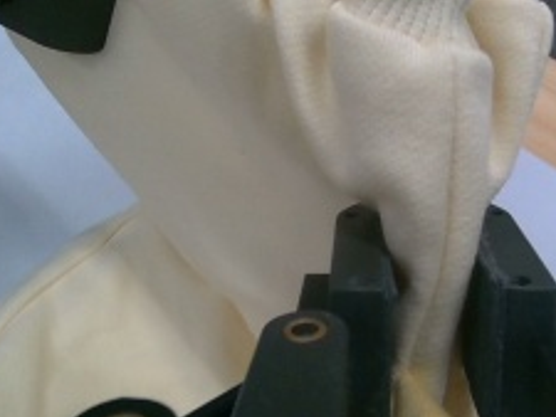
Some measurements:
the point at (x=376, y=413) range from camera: 7.6 cm
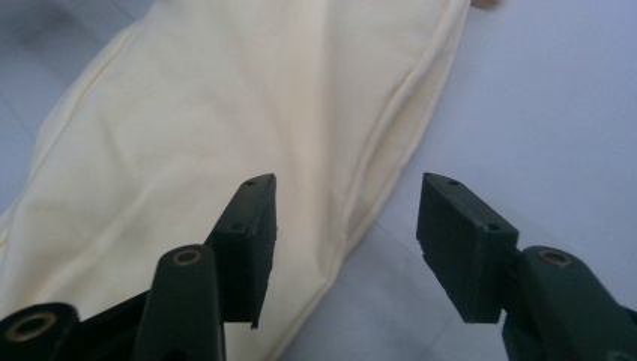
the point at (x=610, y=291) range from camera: 12.4 cm
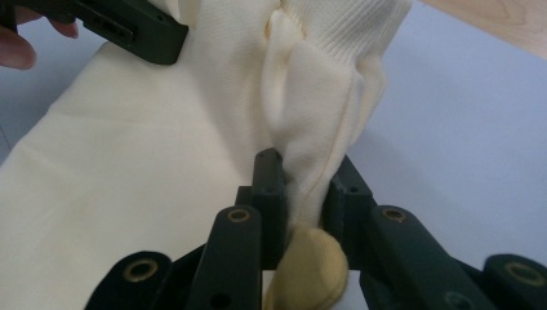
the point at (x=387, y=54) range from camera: 19.7 cm
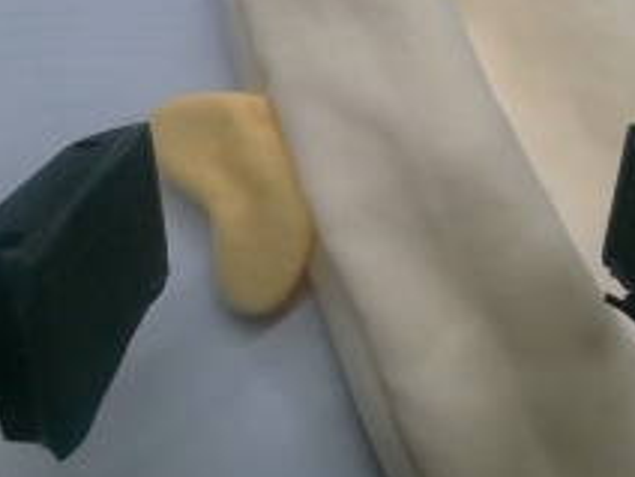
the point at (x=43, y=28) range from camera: 15.5 cm
